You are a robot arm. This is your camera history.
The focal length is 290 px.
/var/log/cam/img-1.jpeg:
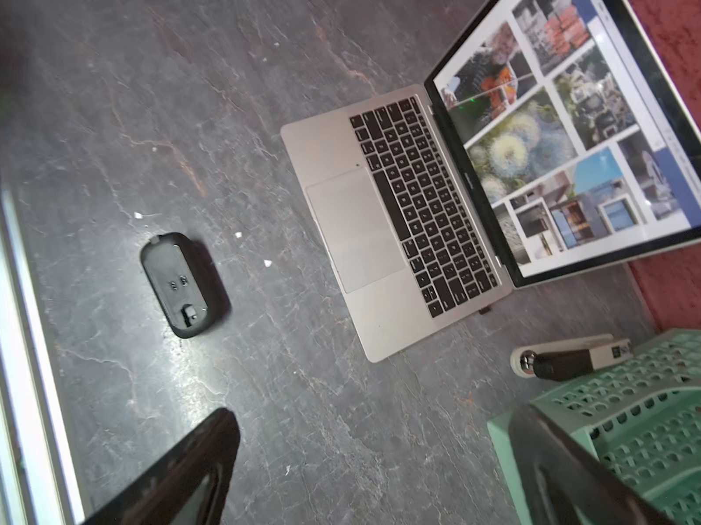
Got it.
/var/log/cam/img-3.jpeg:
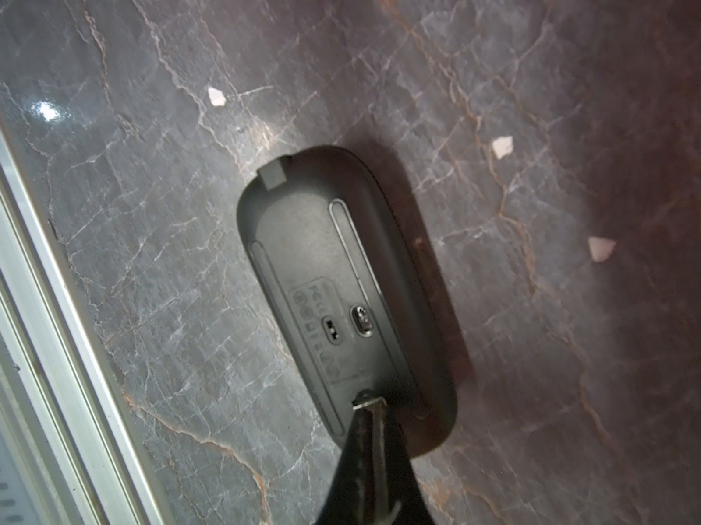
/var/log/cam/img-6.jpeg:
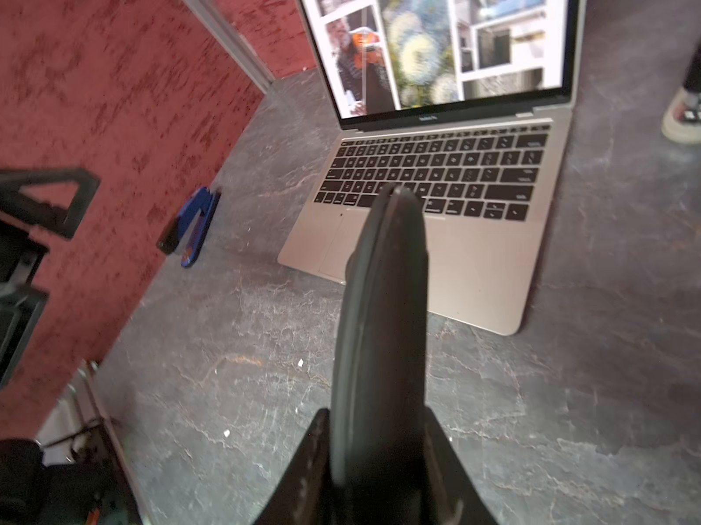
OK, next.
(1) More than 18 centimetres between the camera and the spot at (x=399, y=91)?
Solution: Yep.
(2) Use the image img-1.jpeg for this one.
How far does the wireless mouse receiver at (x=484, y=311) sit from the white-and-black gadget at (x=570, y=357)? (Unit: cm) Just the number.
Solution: 10.2
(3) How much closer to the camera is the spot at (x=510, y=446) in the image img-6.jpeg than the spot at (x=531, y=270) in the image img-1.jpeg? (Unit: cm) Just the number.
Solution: 15.9
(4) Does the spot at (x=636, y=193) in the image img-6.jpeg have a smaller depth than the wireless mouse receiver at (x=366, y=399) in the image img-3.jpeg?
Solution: Nope.
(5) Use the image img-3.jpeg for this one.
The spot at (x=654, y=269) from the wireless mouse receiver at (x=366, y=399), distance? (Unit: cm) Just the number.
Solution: 10.8
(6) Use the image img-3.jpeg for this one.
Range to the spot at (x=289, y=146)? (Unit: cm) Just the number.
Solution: 12.2
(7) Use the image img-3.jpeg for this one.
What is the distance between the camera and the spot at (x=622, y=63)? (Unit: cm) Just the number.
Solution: 8.8
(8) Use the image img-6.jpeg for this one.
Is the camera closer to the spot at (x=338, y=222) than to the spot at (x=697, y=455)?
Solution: Nope.
